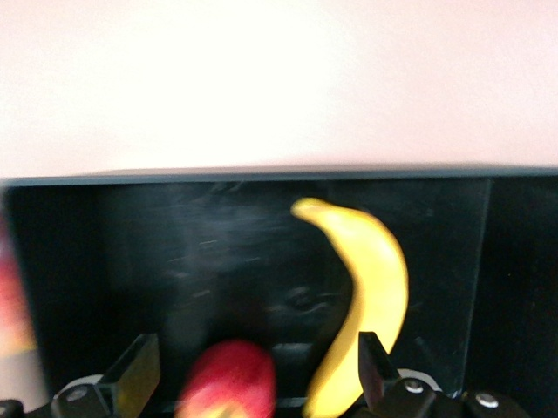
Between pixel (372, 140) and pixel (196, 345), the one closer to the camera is pixel (372, 140).
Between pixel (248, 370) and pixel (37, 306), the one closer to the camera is pixel (37, 306).
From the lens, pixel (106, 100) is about 24.1 cm away.
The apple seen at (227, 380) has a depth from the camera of 24.7 cm.
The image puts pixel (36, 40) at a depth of 22.9 cm.
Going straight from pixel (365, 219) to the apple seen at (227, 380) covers 15.6 cm.
